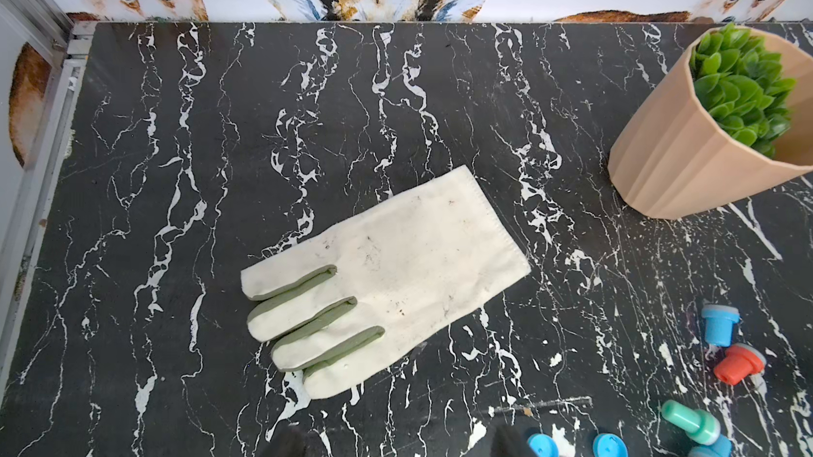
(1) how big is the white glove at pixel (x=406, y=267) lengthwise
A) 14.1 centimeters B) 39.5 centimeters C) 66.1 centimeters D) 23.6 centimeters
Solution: D
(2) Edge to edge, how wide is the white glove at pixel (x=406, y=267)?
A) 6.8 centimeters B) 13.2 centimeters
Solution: B
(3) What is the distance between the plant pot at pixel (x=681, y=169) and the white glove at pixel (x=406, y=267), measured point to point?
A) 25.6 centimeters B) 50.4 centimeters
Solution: A
